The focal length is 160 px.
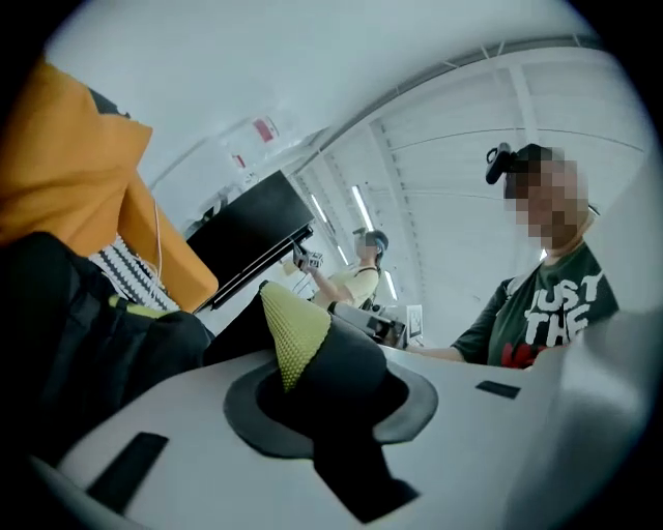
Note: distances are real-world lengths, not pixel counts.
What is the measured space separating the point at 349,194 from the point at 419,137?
2242 millimetres

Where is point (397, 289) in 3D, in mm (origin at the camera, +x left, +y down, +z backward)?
(-1910, 674, -4170)

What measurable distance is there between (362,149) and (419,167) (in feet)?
3.655

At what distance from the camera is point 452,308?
2767 millimetres

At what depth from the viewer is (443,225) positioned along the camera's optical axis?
77.73 inches

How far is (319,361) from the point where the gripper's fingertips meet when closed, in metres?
0.042

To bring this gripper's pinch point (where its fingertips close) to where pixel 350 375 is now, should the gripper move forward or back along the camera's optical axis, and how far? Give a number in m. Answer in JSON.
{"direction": "back", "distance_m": 0.040}

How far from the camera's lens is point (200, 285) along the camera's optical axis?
0.420 meters

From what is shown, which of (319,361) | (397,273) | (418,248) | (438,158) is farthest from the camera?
(397,273)

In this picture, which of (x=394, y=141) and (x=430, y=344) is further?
(x=430, y=344)

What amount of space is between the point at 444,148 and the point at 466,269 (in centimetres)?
178.2

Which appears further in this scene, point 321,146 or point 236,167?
point 321,146

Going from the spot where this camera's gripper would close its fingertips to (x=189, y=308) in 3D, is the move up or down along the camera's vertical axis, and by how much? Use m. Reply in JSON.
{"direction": "down", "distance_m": 0.097}

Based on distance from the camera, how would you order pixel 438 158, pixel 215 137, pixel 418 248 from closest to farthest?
1. pixel 215 137
2. pixel 438 158
3. pixel 418 248

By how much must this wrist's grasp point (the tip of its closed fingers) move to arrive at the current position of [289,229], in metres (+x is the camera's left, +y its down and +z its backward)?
(0.230, -0.256, -0.736)

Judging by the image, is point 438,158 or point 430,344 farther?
point 430,344

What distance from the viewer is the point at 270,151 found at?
786 millimetres

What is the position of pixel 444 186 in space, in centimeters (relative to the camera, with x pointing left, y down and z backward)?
(-147.0, -100.4, -160.3)

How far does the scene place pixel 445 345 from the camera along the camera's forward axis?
143.28 inches

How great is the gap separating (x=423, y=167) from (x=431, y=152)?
0.805ft

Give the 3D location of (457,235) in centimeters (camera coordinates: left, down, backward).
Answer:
(-183.5, -43.1, -185.9)

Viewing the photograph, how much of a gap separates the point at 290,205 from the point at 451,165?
74.41 inches

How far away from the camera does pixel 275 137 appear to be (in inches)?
28.79

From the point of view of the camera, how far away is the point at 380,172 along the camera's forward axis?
2.362 m

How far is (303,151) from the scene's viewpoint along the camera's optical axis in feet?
9.657

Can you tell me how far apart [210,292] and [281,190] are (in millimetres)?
620

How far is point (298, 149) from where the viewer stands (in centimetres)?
290.0
